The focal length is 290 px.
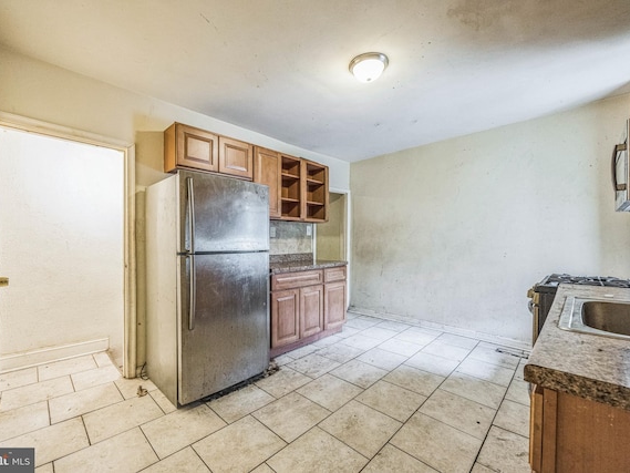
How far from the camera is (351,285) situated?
475 cm

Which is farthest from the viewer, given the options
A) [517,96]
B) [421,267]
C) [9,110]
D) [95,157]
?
[421,267]

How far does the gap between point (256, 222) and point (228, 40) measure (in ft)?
4.21

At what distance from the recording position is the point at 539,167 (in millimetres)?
3067

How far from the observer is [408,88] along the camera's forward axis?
2.43 m

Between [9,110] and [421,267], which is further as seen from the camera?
[421,267]

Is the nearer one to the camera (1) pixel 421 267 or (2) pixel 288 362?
(2) pixel 288 362

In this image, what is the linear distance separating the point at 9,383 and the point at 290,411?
2.32 metres

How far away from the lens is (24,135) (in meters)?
2.69

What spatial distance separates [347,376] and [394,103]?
249cm

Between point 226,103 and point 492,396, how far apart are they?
130 inches

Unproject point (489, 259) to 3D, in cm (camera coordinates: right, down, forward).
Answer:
(201, 27, 339)

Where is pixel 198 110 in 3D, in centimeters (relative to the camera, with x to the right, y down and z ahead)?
(-113, -123, 284)

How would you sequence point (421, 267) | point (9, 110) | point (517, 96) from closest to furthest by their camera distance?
point (9, 110)
point (517, 96)
point (421, 267)

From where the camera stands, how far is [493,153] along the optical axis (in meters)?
3.35

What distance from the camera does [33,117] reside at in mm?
2019

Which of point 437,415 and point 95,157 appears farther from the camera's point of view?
point 95,157

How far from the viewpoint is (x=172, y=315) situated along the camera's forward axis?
2132 mm

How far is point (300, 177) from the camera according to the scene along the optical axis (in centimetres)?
360

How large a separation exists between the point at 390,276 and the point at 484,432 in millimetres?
2499

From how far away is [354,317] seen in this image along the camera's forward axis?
14.4 ft

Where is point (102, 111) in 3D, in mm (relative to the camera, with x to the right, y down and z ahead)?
(-1691, -994, 2314)

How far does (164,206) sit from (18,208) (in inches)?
67.7
